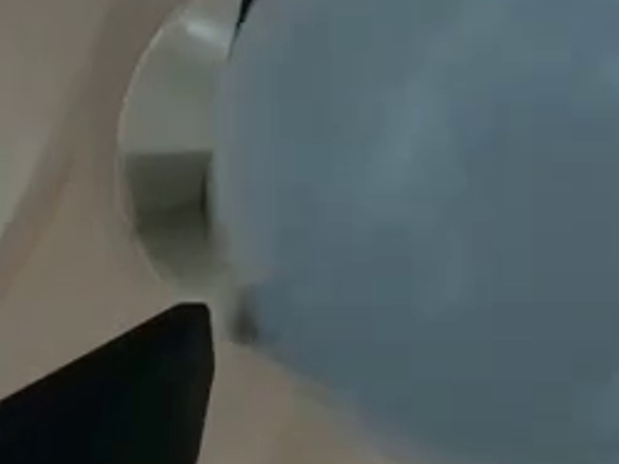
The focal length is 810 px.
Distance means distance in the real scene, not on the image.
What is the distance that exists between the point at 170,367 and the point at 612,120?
58 millimetres

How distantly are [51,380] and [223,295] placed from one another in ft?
0.409

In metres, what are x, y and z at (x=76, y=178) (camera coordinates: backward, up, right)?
(-0.205, 0.013, -0.057)

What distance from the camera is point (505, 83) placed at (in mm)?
60

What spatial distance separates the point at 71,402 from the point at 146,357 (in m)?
0.012

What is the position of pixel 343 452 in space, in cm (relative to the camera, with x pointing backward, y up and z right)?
(-21.7, -5.8, 0.9)

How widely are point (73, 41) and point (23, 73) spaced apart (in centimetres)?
1.4

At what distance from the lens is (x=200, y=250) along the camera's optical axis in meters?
0.208

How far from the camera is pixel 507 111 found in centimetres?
6.0

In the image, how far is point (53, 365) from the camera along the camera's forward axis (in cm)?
21.1

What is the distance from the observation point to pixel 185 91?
0.203 metres

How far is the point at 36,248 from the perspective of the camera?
20.7 cm

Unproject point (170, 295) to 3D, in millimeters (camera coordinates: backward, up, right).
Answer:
(-209, -16, -34)

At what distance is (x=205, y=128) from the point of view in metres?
0.205

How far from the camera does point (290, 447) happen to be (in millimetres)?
216

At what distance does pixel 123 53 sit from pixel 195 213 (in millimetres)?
43

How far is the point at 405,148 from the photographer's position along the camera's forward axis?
6.4 cm
